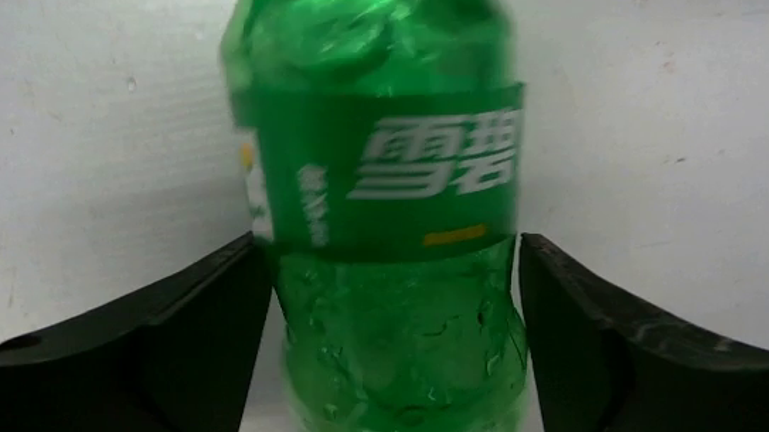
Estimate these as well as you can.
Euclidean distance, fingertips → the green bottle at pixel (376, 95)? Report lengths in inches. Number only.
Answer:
2.2
